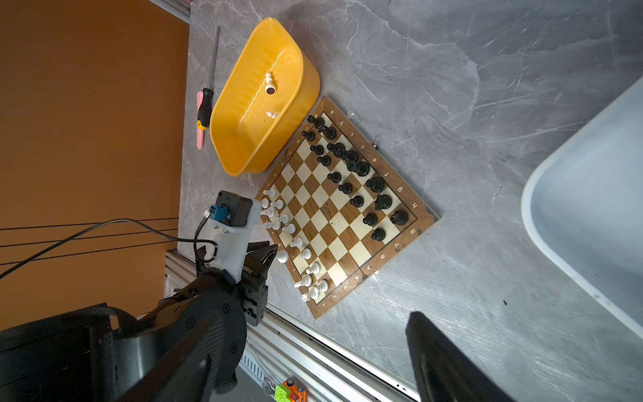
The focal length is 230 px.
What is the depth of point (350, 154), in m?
0.318
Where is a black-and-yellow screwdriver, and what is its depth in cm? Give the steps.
Location: (204, 113)
Endpoints: (201, 129), (218, 39)
Span in the image = sqrt((218 - 201)**2 + (129 - 39)**2) = 92 px
Real span ~ 22.2 cm
Distance = focal length * real span / span in the image = 230 * 22.2 / 92 = 55.5 cm
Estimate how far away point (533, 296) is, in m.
0.224
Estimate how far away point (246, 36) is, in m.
0.510
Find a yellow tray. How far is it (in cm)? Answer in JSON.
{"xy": [248, 136], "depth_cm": 49.2}
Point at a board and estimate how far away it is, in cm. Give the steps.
Location: (331, 229)
Endpoints: (279, 159), (378, 269)
Span in the image = sqrt((378 - 279)**2 + (269 - 159)**2) = 148 px
Real span ~ 24.2 cm
Distance = focal length * real span / span in the image = 230 * 24.2 / 148 = 37.6 cm
